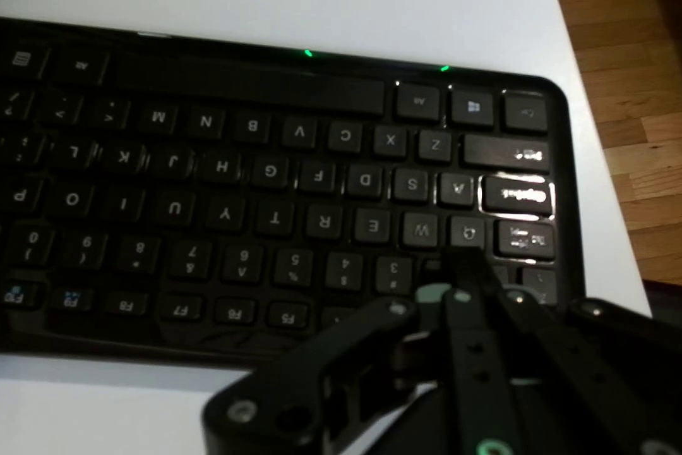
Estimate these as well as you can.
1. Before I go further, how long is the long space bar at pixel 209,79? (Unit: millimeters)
112
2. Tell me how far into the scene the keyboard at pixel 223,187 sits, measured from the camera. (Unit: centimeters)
18
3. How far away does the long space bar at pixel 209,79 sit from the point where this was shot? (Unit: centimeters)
20
